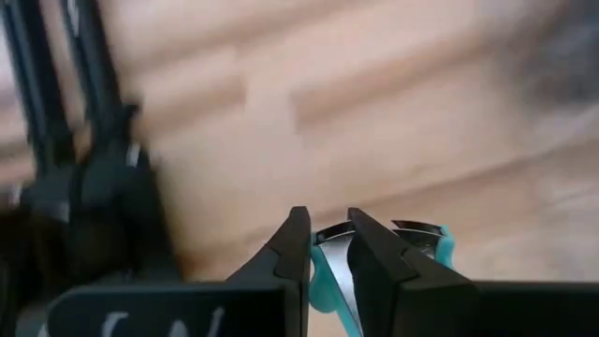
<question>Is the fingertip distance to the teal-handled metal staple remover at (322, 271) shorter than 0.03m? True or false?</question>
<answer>True.</answer>
